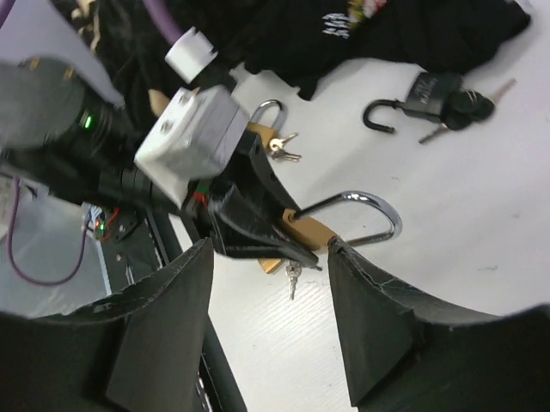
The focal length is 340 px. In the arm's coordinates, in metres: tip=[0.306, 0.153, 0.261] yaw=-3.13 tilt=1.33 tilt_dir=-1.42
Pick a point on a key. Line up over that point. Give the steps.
Key: pixel (290, 272)
Spot straight below the gripper: (388, 304)
Offset right in the image ~ -0.113 m
Offset up in the image ~ 0.046 m
Image right, in the arm's axes = (cos(yaw), sin(yaw)) = (cos(-3.13), sin(-3.13)) = (-1.000, -0.012)
Image up, in the arm's axes = (-sin(yaw), cos(yaw)) = (0.012, -1.000)
Move = offset right * image right + offset up * image up = -0.113 * (-1.000, -0.012) + 0.046 * (0.012, -1.000) = (0.114, -0.045) m
New position = tip + move = (0.306, 0.153) + (0.114, -0.045) = (0.420, 0.108) m
Distance to move = sqrt(0.114**2 + (-0.045)**2) = 0.123 m
Already lined up (within 0.02 m)? 0.123 >= 0.02, so no
